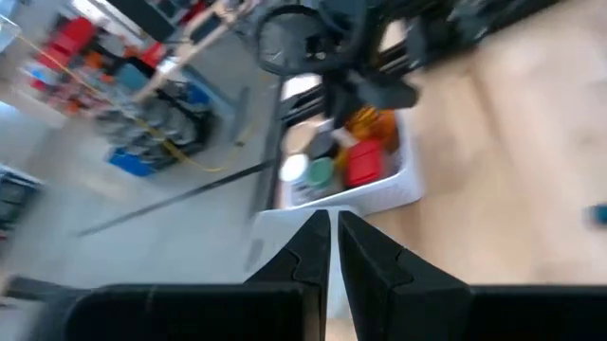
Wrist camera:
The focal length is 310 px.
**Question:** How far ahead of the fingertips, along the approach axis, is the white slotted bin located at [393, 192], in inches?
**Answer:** 10.7 in

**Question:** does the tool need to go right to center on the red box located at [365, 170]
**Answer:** Yes

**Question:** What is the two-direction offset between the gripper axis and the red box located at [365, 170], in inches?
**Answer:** 2.6 in to the right and 3.1 in down

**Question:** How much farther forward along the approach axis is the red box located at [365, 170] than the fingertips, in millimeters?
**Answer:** 283 mm

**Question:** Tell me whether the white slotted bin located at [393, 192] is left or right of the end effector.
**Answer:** Right

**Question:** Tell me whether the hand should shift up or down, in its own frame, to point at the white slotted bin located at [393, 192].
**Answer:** Down

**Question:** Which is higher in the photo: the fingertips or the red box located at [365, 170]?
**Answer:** The red box located at [365, 170]

